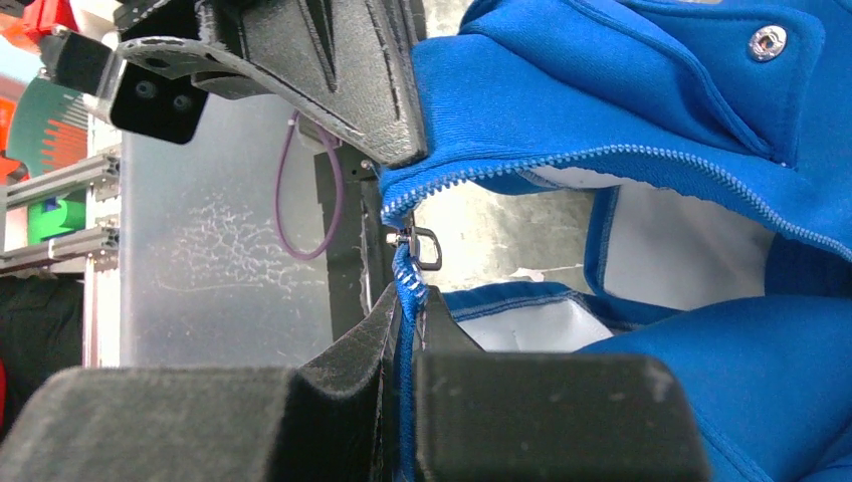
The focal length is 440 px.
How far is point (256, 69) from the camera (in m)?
0.14
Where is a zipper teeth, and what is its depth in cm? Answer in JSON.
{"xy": [398, 208], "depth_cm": 12.4}
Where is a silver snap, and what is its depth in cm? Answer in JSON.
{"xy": [768, 42], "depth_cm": 16.4}
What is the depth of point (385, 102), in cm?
12.5
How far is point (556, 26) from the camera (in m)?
0.15
